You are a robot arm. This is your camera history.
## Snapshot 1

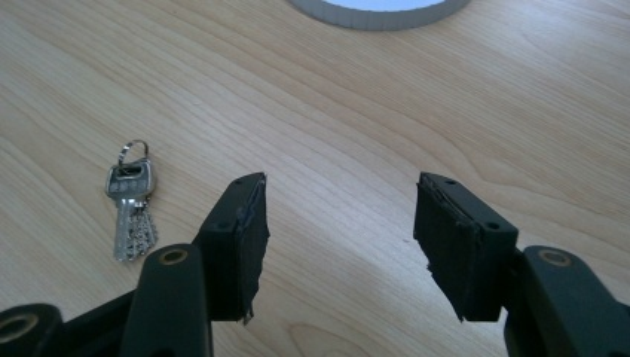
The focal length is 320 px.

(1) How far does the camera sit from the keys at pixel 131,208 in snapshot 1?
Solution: 0.168 meters.
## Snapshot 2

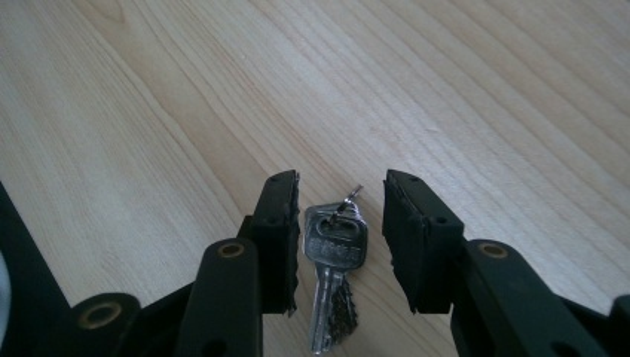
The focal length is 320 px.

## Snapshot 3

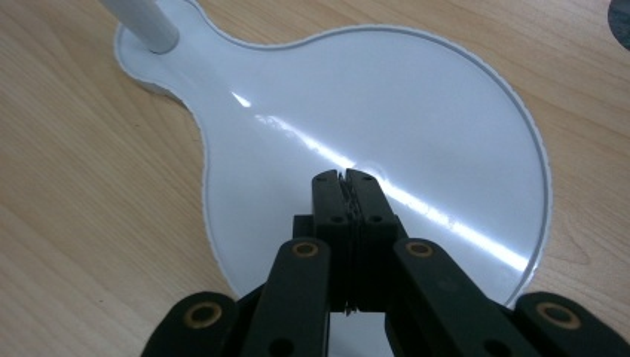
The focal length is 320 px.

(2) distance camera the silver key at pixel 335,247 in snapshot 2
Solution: 0.123 meters.
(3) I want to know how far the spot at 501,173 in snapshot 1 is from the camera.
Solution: 0.177 meters.
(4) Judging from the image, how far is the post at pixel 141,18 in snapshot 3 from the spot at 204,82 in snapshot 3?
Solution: 0.042 meters.
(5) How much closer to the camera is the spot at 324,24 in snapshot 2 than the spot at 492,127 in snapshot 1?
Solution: 0.035 meters.
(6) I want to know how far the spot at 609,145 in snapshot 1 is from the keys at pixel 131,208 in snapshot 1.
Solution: 0.265 meters.
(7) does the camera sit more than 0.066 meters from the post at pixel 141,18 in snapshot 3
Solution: Yep.
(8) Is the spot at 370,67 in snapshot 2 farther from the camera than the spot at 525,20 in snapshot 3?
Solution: Nope.
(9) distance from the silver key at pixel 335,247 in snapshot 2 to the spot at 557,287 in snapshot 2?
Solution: 0.084 meters.
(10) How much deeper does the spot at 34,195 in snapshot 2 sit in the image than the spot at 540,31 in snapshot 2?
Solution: 0.024 meters.
